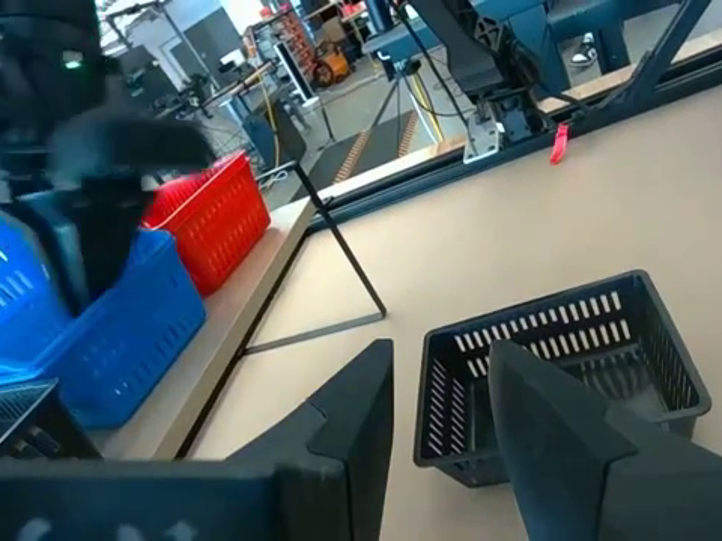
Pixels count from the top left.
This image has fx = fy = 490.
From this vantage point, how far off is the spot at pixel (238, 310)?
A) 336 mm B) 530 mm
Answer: A
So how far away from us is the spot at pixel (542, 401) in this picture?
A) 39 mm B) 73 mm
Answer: B
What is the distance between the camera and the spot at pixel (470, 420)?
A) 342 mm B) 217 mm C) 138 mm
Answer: A
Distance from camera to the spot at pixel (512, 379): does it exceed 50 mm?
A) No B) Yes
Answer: B
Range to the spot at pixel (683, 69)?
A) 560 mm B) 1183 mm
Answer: A
